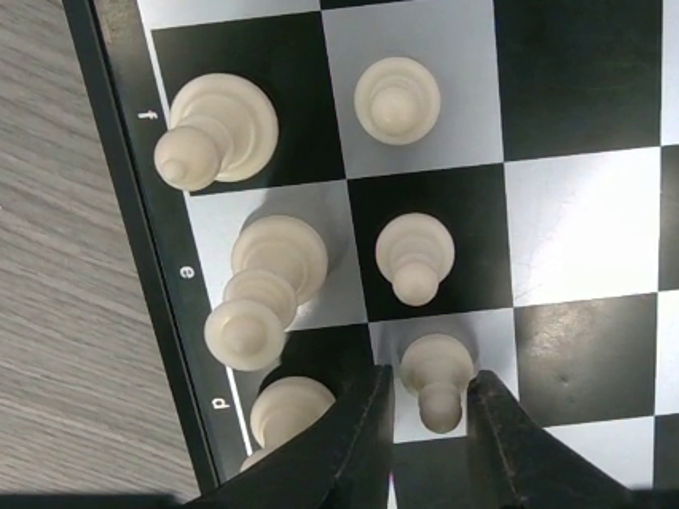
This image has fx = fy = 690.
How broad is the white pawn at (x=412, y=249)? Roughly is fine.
approx. 15mm

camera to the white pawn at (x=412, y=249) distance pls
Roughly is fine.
approx. 138mm

